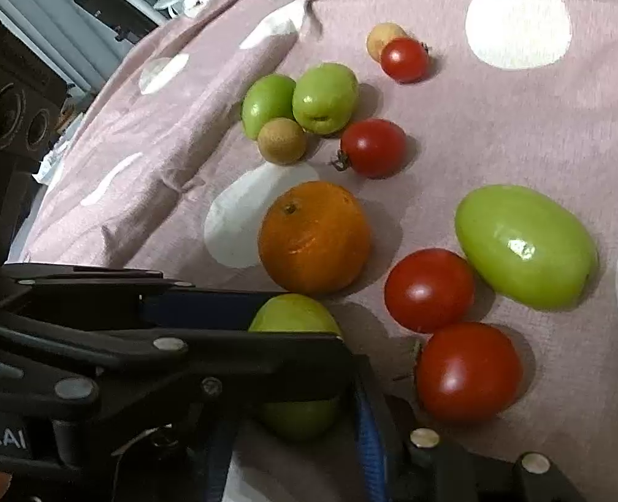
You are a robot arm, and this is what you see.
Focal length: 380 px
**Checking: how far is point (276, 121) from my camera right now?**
19.8 centimeters

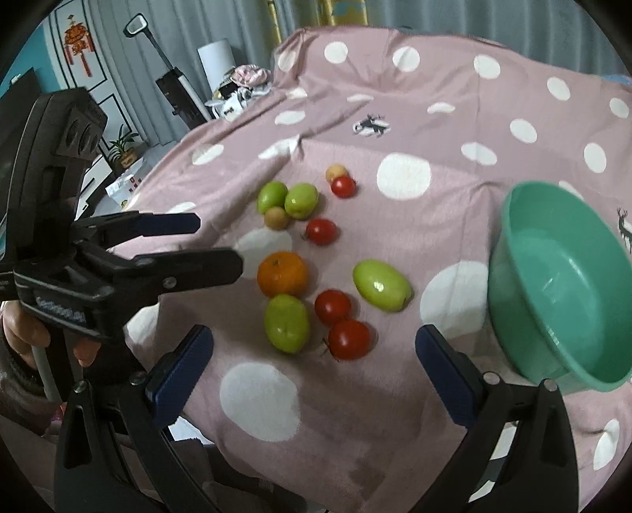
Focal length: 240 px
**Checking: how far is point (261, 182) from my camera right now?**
29.9 centimeters

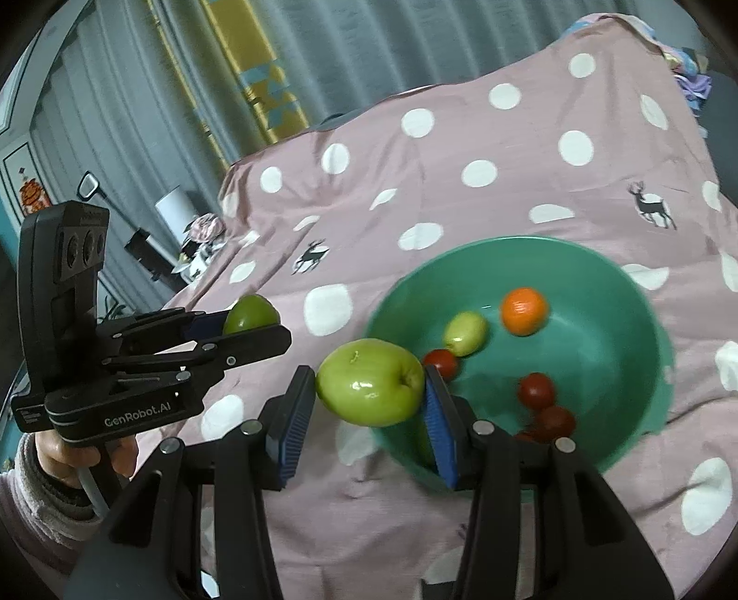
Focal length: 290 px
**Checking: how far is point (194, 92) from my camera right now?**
75.7 centimeters

